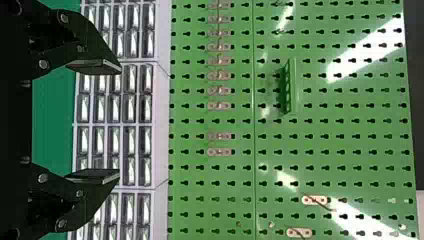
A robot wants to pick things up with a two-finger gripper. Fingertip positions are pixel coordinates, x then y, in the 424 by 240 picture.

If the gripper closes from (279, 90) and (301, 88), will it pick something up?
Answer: Yes

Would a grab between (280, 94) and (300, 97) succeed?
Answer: Yes

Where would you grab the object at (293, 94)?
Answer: [[280, 89], [299, 85]]

